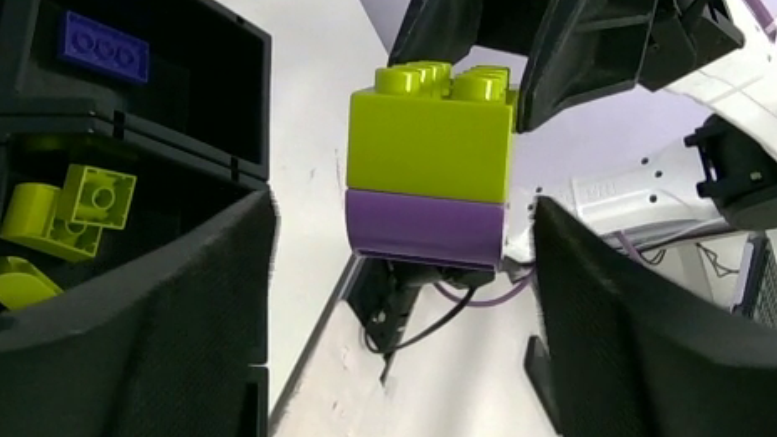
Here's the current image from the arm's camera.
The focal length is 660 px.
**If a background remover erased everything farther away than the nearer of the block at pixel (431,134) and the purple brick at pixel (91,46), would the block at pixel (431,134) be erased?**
no

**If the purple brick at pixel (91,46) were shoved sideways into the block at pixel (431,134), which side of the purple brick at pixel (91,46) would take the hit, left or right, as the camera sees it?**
right

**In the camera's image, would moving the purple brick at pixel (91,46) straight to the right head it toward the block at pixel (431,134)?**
yes

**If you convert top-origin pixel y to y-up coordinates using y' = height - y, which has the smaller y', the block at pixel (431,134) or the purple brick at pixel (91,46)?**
the block

